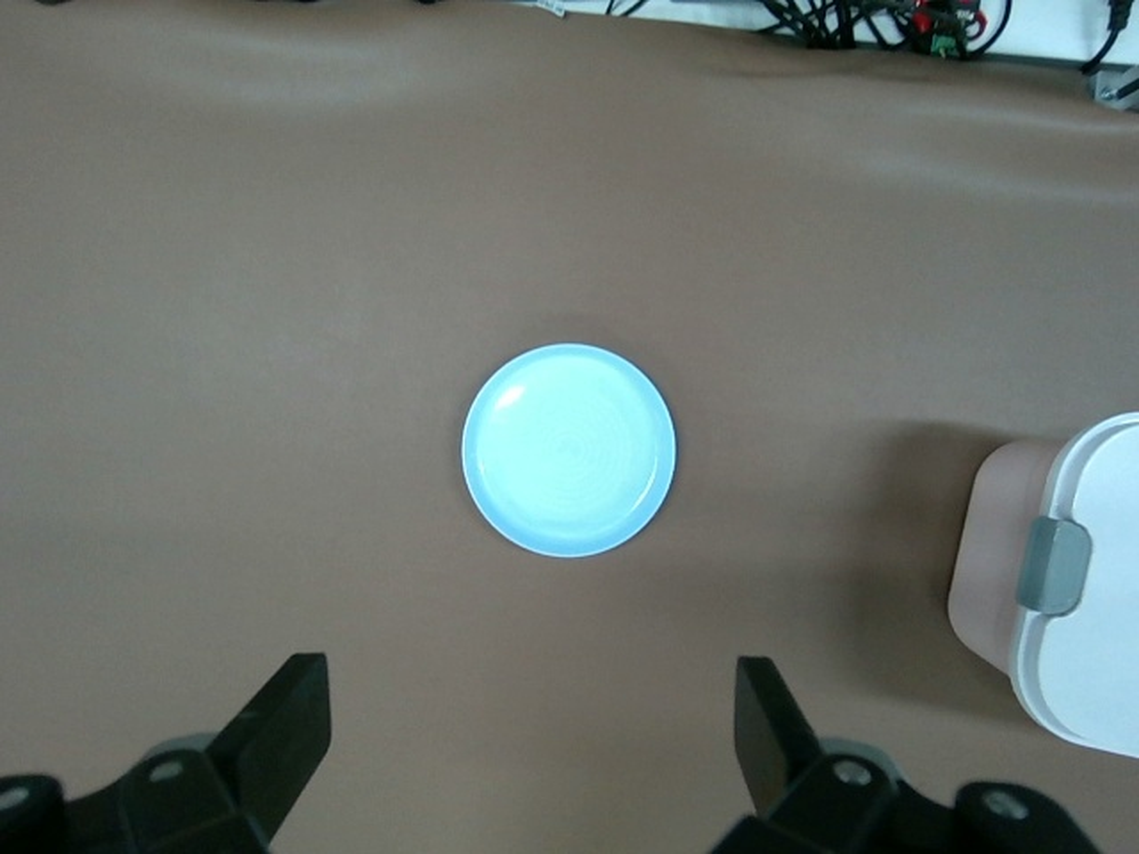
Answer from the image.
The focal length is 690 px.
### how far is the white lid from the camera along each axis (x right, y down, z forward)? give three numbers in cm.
34.4, 15.7, 47.1

